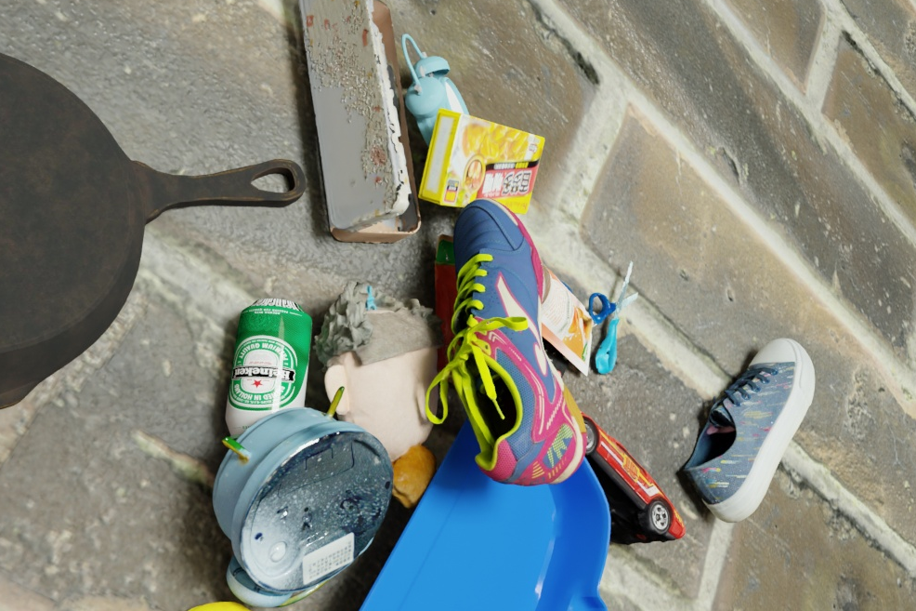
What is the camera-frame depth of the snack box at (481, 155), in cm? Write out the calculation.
Edges: (427, 152), (535, 181)
Actual size parallel to the image plane: about 9.8 cm
Size in pixels = sqrt((535 - 427)^2 + (181 - 152)^2) = 112 px
Focal length: about 850 px
Distance from the camera = focal length * actual size / size in pixels = 850 * 9.8 / 112 = 74.4 cm
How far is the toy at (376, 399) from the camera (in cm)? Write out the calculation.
Edges: (412, 299), (405, 507)
Actual size parallel to the image plane: about 16.0 cm
Size in pixels = sqrt((412 - 405)^2 + (507 - 299)^2) = 208 px
Distance from the camera = focal length * actual size / size in pixels = 850 * 16.0 / 208 = 65.4 cm
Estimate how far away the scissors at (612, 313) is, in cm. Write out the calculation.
Edges: (632, 260), (596, 371)
Actual size parallel to the image plane: about 11.6 cm
Size in pixels = sqrt((632 - 596)^2 + (371 - 260)^2) = 117 px
Distance from the camera = focal length * actual size / size in pixels = 850 * 11.6 / 117 = 84.3 cm
